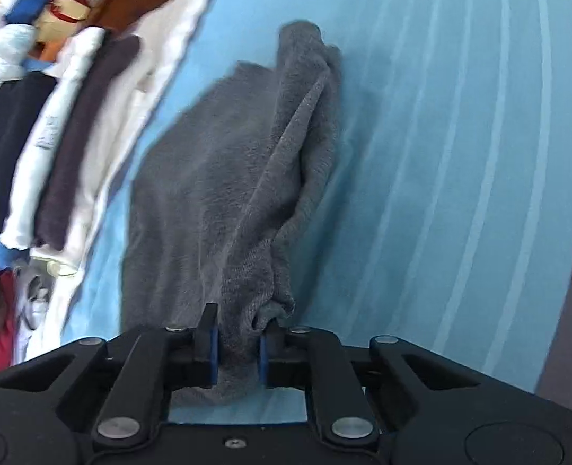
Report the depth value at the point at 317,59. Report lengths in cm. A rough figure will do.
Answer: 19 cm
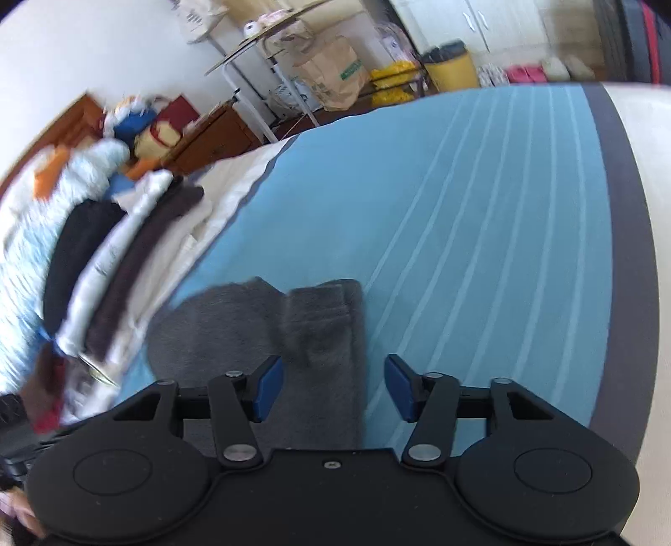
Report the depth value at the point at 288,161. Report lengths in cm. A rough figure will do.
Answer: 47 cm
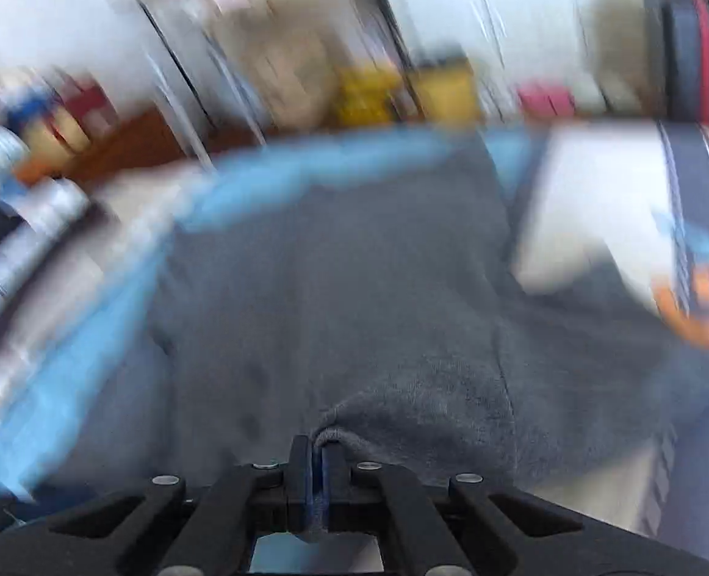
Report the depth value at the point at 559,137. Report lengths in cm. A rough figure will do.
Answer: 43 cm
